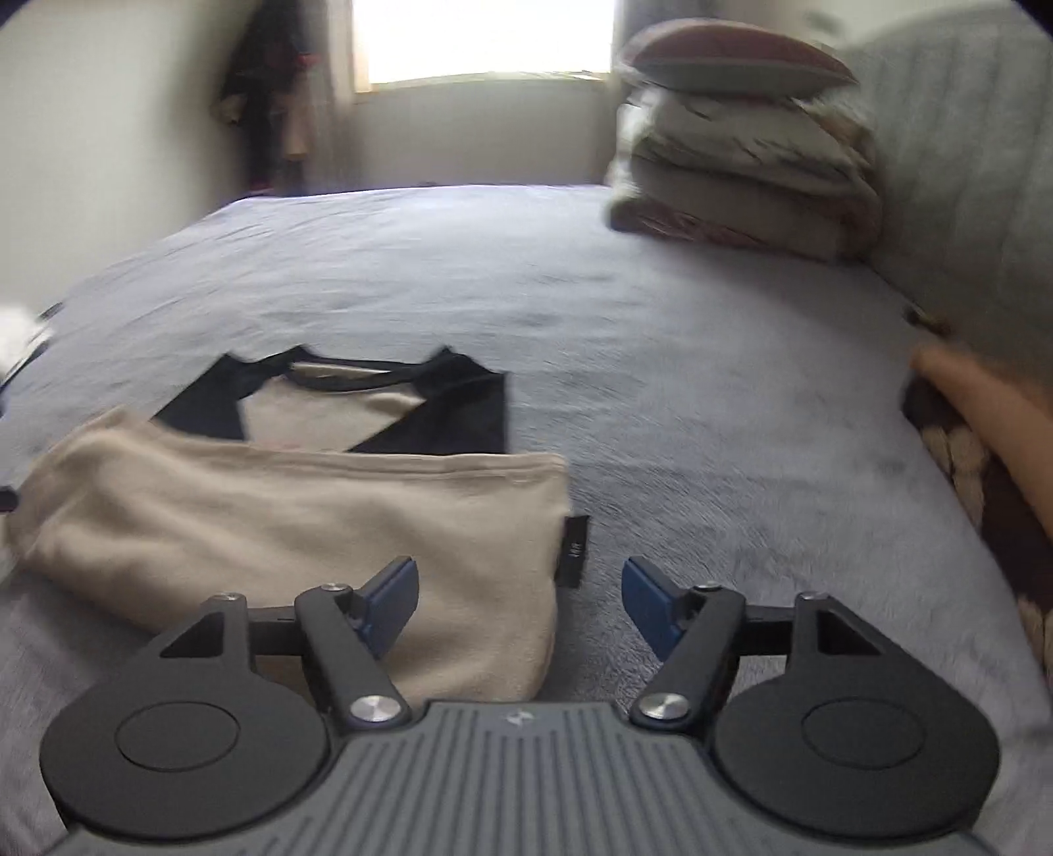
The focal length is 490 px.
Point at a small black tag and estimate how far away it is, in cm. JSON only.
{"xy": [570, 550], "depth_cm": 21.8}
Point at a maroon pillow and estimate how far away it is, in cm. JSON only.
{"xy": [737, 57], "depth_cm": 55.6}
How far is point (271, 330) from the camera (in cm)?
49.0
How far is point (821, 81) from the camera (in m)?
0.54
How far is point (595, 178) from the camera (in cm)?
224.1
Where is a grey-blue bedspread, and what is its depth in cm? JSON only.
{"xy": [592, 296], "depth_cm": 54.2}
